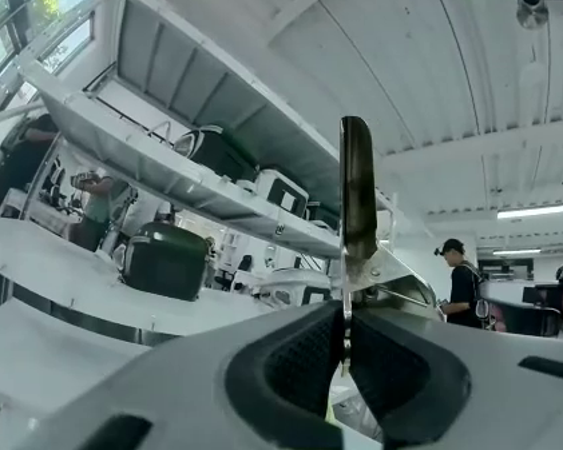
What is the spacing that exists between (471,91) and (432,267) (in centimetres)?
402.7

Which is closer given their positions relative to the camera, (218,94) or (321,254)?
(218,94)

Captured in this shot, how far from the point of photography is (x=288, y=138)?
3.241 ft

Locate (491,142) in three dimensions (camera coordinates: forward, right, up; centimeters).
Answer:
(120.6, 205.6, 81.6)

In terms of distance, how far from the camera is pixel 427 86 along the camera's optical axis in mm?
1175

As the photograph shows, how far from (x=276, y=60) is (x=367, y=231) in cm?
185.8

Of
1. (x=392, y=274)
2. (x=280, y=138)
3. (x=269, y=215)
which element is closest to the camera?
(x=392, y=274)

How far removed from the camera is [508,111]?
904mm

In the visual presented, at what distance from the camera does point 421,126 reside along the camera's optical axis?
1.600m

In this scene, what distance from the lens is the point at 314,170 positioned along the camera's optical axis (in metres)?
1.207

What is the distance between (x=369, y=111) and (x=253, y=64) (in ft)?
3.962

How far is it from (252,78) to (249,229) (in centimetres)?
83.8

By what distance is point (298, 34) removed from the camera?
3.988 feet

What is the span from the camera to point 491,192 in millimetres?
1986

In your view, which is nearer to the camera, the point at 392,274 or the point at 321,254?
the point at 392,274

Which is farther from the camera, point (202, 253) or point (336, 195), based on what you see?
point (336, 195)

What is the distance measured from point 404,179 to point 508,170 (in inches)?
59.76

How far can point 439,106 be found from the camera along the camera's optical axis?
4.225 ft

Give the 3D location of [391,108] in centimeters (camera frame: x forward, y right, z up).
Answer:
(157.9, 103.0, 115.7)

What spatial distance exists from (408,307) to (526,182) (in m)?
3.541

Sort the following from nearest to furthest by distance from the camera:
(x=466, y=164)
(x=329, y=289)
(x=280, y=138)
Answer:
(x=280, y=138), (x=329, y=289), (x=466, y=164)

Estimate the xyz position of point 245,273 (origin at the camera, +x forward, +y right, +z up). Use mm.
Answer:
(4308, -762, -997)

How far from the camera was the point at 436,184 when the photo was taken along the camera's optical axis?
2.397m
